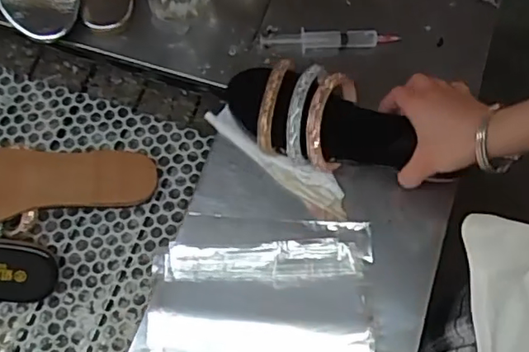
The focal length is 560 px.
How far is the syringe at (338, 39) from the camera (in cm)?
60.5
